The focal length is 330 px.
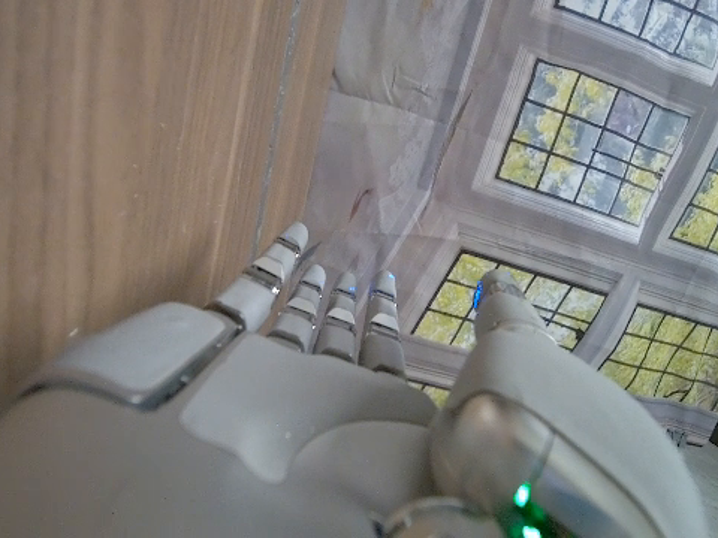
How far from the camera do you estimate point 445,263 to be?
0.554m

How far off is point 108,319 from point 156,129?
69mm

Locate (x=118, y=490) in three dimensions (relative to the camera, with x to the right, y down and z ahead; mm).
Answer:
(-33, 28, 45)

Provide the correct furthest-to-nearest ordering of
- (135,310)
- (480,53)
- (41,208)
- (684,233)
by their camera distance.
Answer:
(684,233), (480,53), (135,310), (41,208)

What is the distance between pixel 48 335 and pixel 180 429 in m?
0.078

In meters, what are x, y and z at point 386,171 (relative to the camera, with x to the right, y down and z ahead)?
(0.044, -0.142, 0.528)

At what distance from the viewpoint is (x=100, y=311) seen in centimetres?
11.9

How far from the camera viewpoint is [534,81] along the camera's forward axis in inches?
19.77

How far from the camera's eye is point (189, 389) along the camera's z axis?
0.061 m

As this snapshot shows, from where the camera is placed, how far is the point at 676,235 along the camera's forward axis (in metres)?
0.570

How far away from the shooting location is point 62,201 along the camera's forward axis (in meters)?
0.094

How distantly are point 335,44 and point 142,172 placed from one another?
0.443m

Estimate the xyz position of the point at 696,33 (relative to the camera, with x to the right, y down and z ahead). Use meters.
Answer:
(0.496, -0.319, 0.502)

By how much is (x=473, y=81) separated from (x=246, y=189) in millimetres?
416

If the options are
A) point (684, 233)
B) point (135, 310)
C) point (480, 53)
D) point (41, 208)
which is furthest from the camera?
point (684, 233)

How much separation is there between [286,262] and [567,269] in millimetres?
568

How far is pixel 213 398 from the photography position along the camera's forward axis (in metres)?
0.061

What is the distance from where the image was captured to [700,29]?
1.646 feet

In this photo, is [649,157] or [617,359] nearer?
[649,157]

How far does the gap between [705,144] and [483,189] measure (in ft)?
1.177

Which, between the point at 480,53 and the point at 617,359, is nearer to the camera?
the point at 480,53

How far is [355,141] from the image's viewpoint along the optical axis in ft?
1.723

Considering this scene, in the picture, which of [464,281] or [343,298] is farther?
[464,281]
